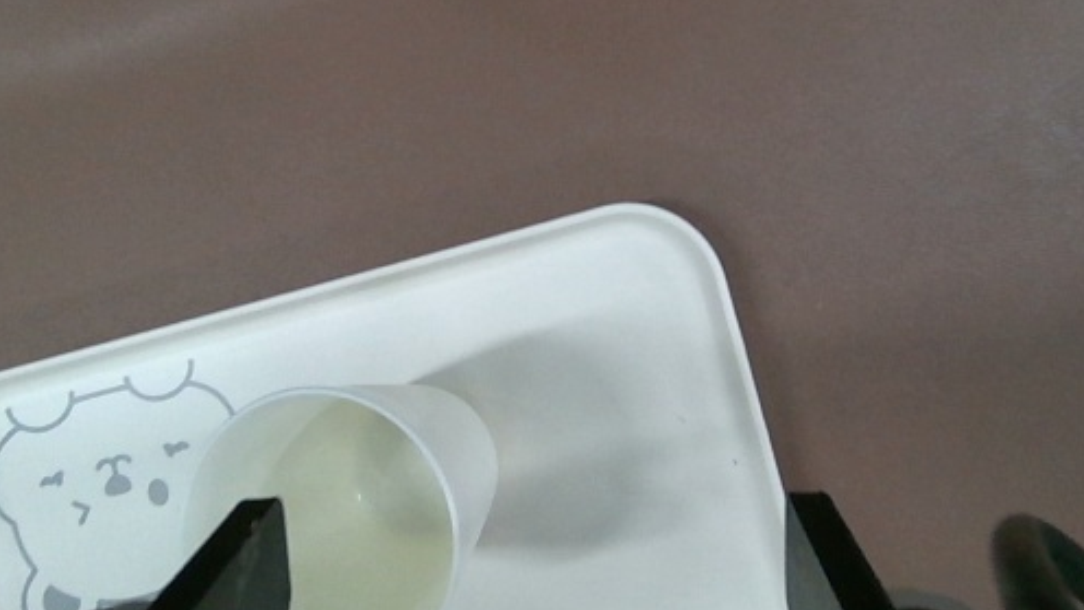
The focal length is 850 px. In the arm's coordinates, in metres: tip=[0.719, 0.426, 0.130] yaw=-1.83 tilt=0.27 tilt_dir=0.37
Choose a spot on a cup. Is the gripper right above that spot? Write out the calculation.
Cup: pixel (383, 471)
Spot straight below the gripper: (616, 409)
Gap right in the picture: about -0.081 m
Gap up in the picture: about -0.022 m
Picture right, in the arm's axes = (cos(yaw), sin(yaw)) = (cos(-1.83), sin(-1.83)) = (-0.256, -0.967)
Picture up, in the arm's axes = (-sin(yaw), cos(yaw)) = (0.967, -0.256)
Move = gap right * picture right + gap up * picture up = -0.081 * (-0.256, -0.967) + (-0.022) * (0.967, -0.256) = (-0.001, 0.084) m
New position = tip + move = (0.719, 0.426) + (-0.001, 0.084) = (0.718, 0.510) m
Length of the move = sqrt((-0.001)^2 + 0.084^2) = 0.084 m
Lined up (within 0.02 m)? 0.084 >= 0.02, so no
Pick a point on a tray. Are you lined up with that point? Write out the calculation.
Tray: pixel (621, 589)
Spot straight below the gripper: (616, 409)
Gap right in the picture: about 0.001 m
Gap up in the picture: about -0.061 m
Picture right, in the arm's axes = (cos(yaw), sin(yaw)) = (cos(-1.83), sin(-1.83)) = (-0.256, -0.967)
Picture up, in the arm's axes = (-sin(yaw), cos(yaw)) = (0.967, -0.256)
Move = gap right * picture right + gap up * picture up = 0.001 * (-0.256, -0.967) + (-0.061) * (0.967, -0.256) = (-0.059, 0.015) m
New position = tip + move = (0.719, 0.426) + (-0.059, 0.015) = (0.660, 0.441) m
Length of the move = sqrt((-0.059)^2 + 0.015^2) = 0.061 m
Lined up (within 0.02 m)? 0.061 >= 0.02, so no
